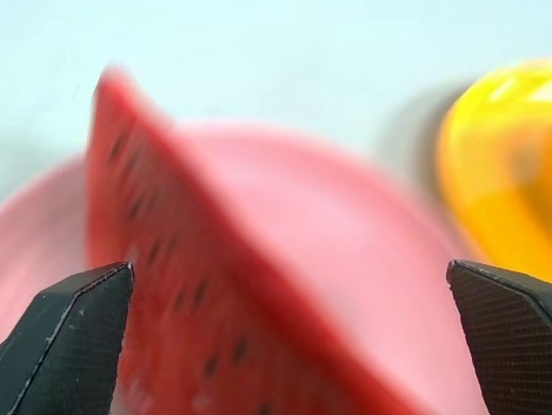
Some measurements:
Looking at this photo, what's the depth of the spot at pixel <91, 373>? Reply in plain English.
Close to 2.9 in.
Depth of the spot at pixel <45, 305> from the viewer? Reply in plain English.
About 2.8 in.
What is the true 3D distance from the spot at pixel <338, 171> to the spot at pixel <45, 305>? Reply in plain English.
It comes to 6.4 in.
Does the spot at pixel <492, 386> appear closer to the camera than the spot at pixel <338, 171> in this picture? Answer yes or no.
yes
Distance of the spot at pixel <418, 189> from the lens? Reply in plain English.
Close to 9.3 in.
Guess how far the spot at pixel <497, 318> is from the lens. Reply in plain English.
Its depth is about 3.4 in.
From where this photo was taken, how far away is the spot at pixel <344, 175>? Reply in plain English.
Maybe 8.5 in.
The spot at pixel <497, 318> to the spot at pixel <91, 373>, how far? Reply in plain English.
approx 2.9 in
